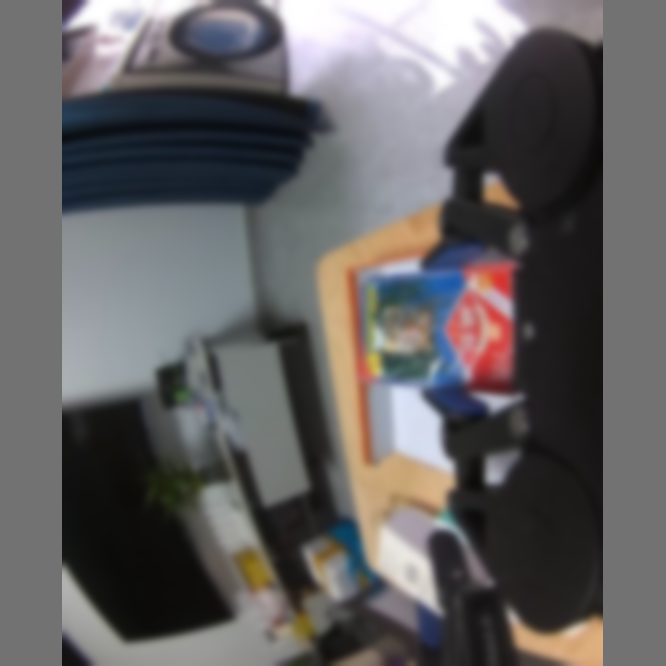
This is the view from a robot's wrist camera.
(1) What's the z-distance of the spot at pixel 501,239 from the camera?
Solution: Its depth is about 0.061 m.
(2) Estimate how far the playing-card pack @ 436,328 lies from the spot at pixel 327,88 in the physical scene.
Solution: Estimated: 1.320 m.
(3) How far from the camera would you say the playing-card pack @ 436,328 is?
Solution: The depth is 0.115 m.
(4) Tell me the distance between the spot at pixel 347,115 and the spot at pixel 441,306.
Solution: About 1.113 m apart.
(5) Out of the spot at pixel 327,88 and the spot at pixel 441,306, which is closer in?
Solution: The spot at pixel 441,306, I think.
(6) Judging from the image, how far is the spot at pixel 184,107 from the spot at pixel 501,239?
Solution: Roughly 1.064 m in a straight line.
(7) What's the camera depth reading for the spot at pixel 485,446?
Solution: The camera is 0.066 m from the spot at pixel 485,446.
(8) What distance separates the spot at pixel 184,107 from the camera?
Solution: Approximately 0.668 m.
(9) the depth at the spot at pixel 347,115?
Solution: Maybe 0.920 m.
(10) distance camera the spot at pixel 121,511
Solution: Maybe 0.927 m.
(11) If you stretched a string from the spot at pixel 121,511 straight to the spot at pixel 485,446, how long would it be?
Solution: Best guess: 1.597 m.
